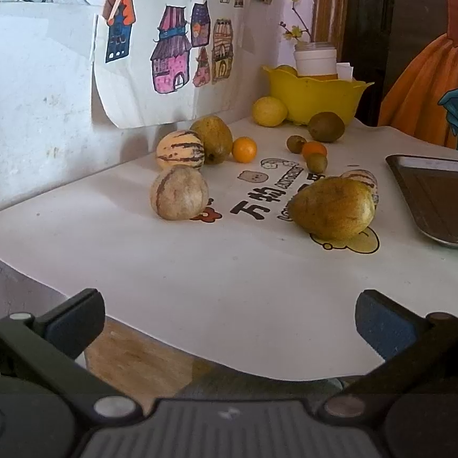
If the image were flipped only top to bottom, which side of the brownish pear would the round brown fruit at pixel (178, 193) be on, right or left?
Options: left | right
left
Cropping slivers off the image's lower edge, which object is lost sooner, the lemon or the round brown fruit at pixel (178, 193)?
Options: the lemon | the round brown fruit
the round brown fruit
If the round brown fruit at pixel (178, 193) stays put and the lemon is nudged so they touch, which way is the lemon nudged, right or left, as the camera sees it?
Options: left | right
left
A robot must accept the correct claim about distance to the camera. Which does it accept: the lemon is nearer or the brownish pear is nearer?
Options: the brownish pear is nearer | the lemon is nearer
the brownish pear is nearer
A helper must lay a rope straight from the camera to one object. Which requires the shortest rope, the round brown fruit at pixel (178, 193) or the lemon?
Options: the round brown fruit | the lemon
the round brown fruit
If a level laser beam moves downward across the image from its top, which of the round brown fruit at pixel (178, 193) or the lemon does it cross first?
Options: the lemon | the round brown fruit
the lemon
